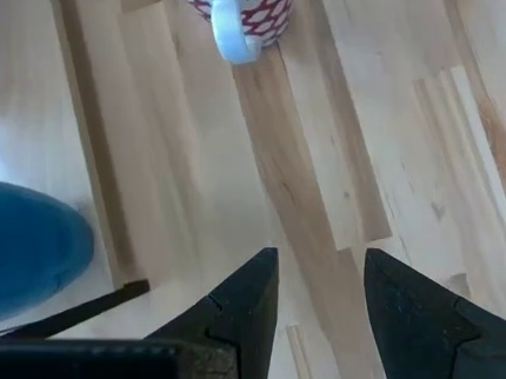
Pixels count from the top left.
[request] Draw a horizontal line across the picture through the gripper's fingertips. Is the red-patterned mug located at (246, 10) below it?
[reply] No.
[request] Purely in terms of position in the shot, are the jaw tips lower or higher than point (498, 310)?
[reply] The jaw tips are higher in the shot.
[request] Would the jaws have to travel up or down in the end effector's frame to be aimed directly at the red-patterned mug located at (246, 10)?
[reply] Shift up.
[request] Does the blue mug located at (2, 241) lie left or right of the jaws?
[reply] left
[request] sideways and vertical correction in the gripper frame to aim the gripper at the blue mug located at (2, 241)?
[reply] Shift 157 mm left and 30 mm down.
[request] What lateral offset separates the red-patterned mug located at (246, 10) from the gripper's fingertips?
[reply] Close to 39 mm left.
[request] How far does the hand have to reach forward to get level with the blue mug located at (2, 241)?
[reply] 75 mm ahead.
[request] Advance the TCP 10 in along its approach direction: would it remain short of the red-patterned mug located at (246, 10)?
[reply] no
